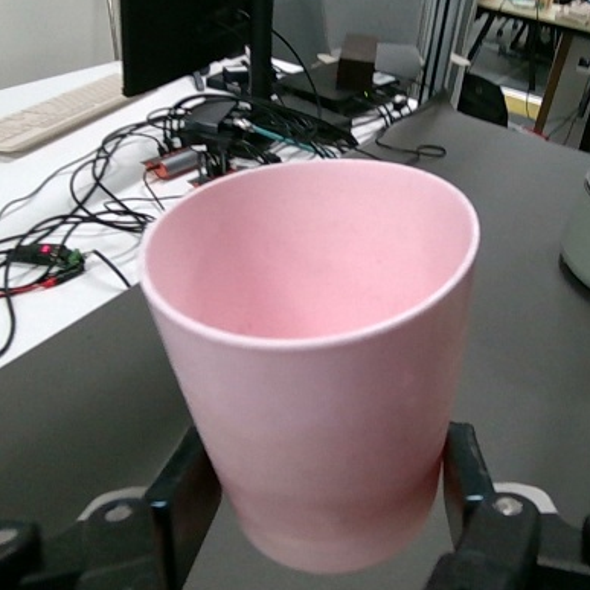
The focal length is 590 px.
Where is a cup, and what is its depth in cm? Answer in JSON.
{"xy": [308, 285], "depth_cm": 16.6}
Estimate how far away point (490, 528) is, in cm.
10.7
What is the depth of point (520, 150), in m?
1.253
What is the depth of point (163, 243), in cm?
12.8
